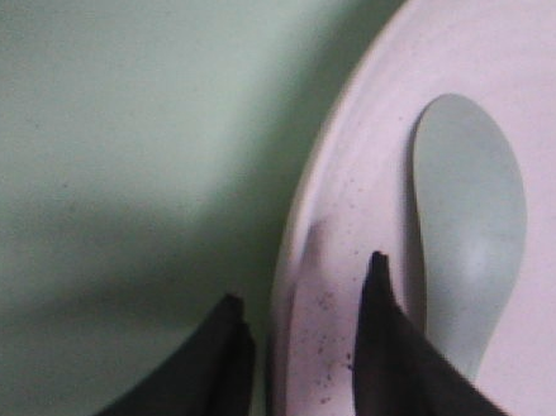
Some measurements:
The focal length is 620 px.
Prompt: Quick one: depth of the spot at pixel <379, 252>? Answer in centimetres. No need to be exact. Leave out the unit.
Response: 14

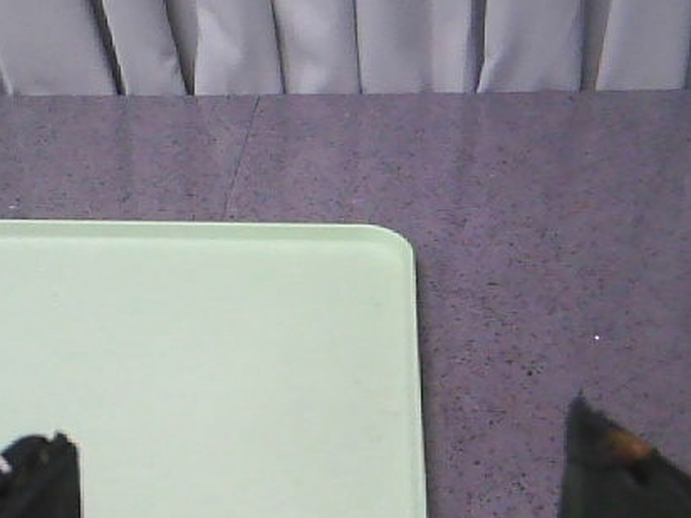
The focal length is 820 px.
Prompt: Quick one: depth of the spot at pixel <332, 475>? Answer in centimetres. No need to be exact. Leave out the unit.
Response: 38

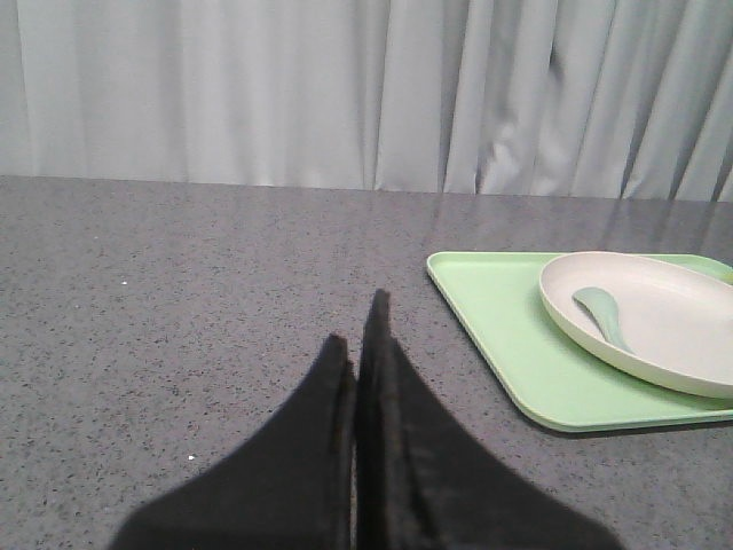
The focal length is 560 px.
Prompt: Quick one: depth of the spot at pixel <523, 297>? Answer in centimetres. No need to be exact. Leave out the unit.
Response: 57

